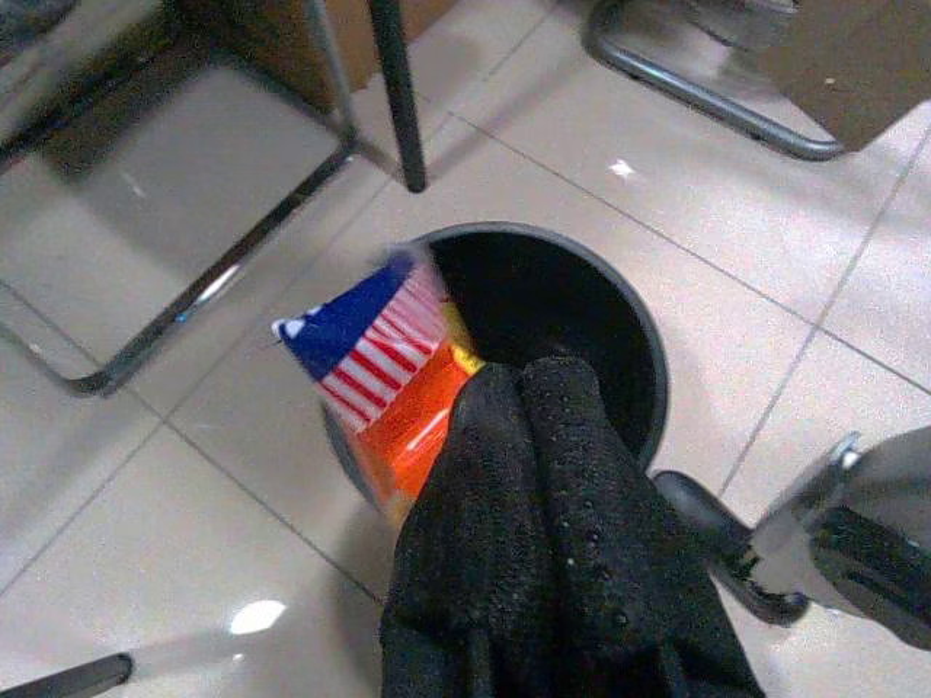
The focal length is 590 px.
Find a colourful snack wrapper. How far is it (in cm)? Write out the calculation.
Position in the image: (386, 364)
Opposite edges: (341, 421), (463, 346)
Apparent size = √((463 − 341)² + (421 − 346)²) = 143 px
Real size ≈ 3.0 cm
Depth = focal length × real size ÷ apparent size = 590 × 3.0 ÷ 143 = 12.4 cm
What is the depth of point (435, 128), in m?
0.851
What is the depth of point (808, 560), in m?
0.398
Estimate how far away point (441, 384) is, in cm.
12.3
